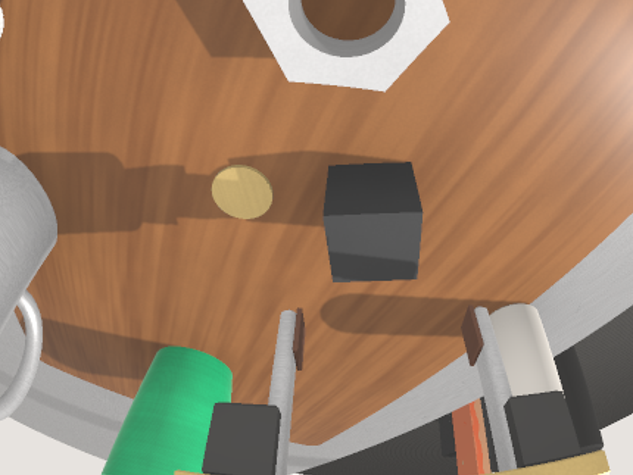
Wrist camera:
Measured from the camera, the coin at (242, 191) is 13 cm away.
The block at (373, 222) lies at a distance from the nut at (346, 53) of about 4 cm.
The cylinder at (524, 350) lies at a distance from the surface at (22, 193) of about 22 cm.
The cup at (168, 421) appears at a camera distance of 16 cm.
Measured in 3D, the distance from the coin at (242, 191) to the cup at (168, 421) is 13 cm.
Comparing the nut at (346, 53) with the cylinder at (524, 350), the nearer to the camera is the nut.
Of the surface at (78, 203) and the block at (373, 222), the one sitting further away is the surface at (78, 203).
